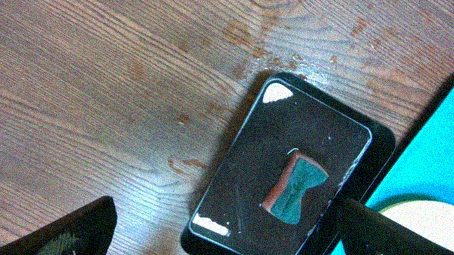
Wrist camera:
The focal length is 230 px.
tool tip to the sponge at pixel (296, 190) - 263 mm
